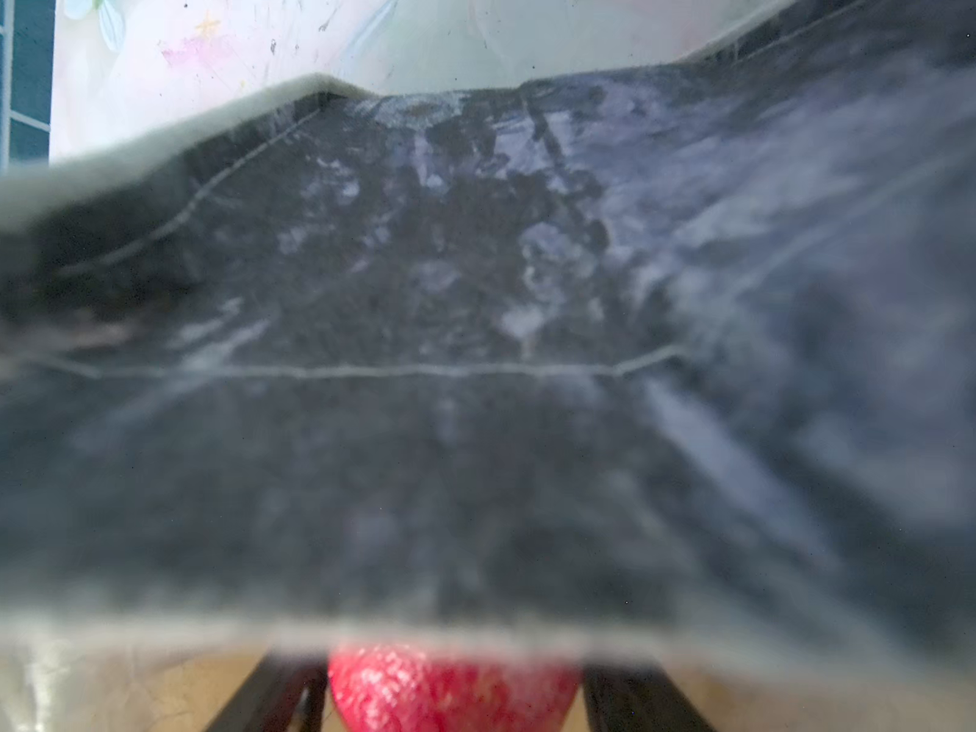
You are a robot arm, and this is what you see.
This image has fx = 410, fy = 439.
Question: Check the distance from my fingertips to the small red fruit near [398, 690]. (Unit: cm) Digits only.
Answer: 1.9

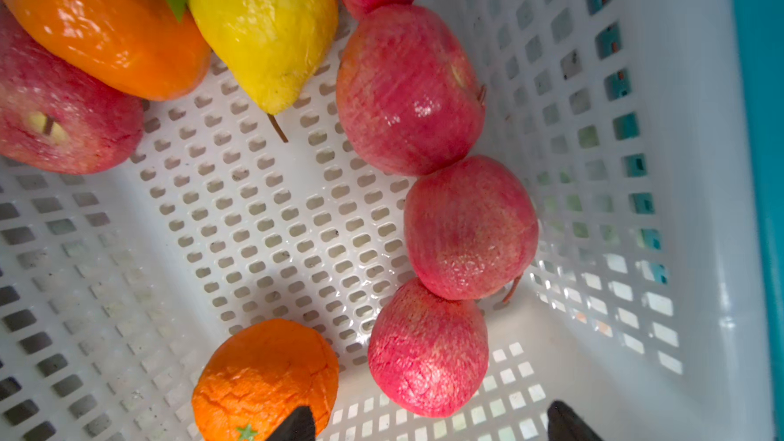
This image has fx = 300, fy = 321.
Question: Check the distance from my fingertips to the white basket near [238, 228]. (Unit: cm) Digits only.
Answer: 14.6

